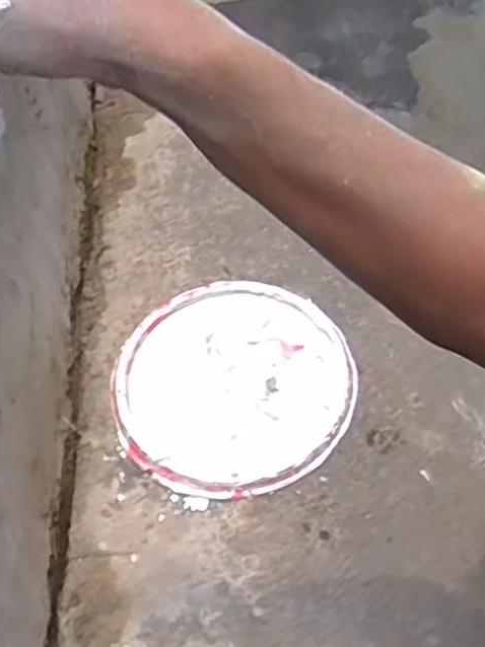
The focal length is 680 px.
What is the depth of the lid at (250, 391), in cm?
88.3
